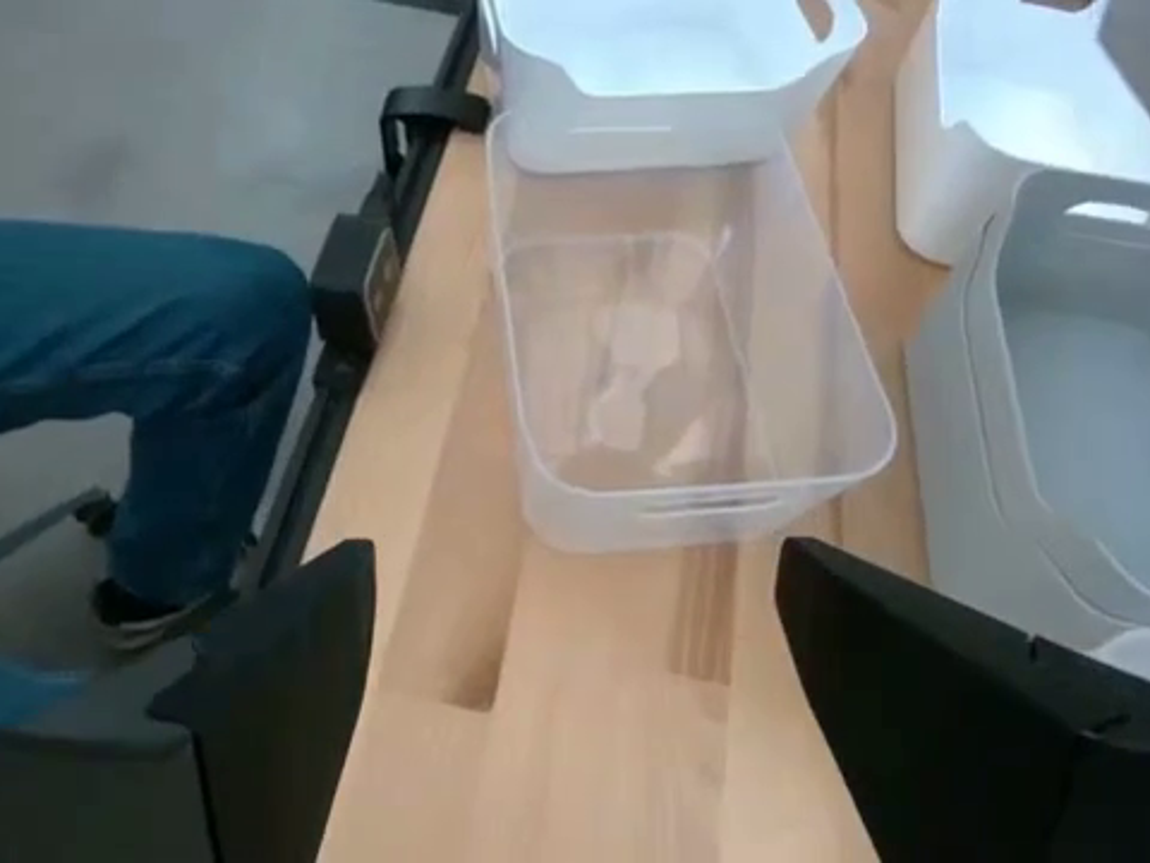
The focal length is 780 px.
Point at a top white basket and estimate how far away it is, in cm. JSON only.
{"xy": [686, 58], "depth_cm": 45.5}
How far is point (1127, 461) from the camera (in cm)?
37.3
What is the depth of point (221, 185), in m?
1.481
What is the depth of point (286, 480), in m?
0.341
